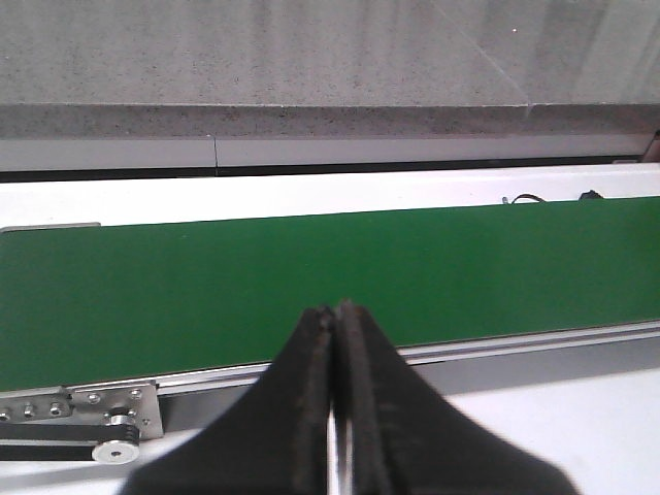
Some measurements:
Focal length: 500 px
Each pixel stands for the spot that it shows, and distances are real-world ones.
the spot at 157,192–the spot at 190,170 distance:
2.0 in.
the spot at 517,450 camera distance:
2.5 in.
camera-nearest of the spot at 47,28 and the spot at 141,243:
The spot at 141,243.
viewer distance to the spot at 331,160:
24.8 in.
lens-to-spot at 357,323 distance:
4.2 in.
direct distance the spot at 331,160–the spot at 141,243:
11.2 in.
